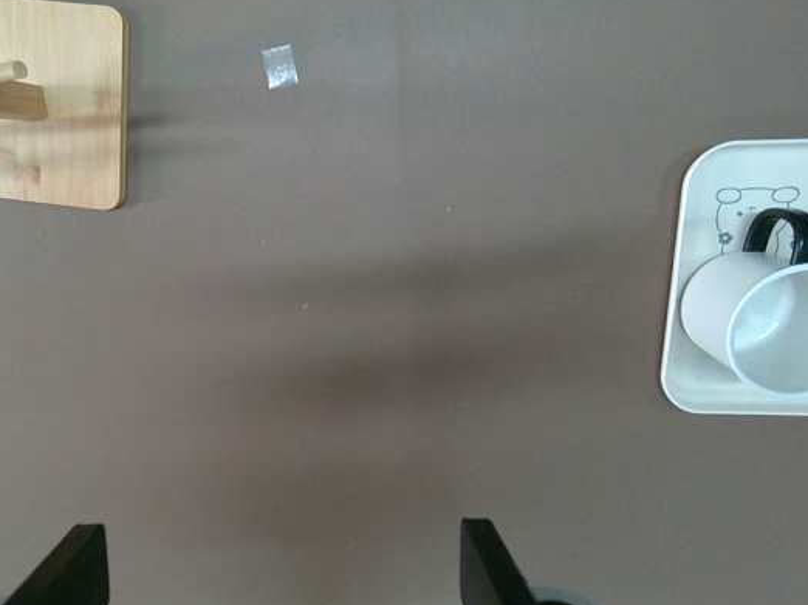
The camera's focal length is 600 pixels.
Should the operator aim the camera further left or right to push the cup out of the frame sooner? left
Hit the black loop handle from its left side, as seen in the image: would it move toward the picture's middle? no
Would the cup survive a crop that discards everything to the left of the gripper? yes
